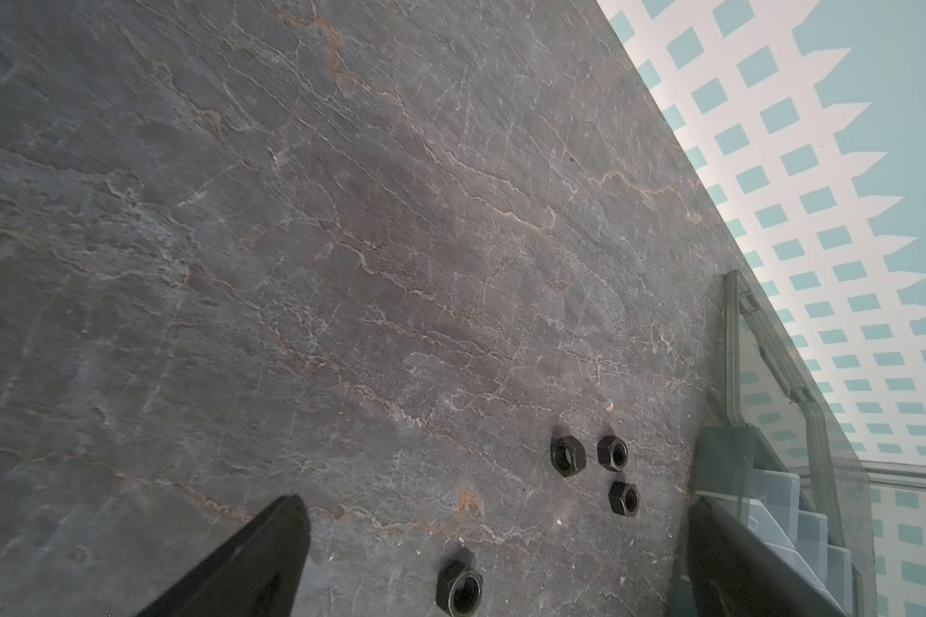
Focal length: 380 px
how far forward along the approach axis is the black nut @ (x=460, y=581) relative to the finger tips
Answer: 0.055 meters
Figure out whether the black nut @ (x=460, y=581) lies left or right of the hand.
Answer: left
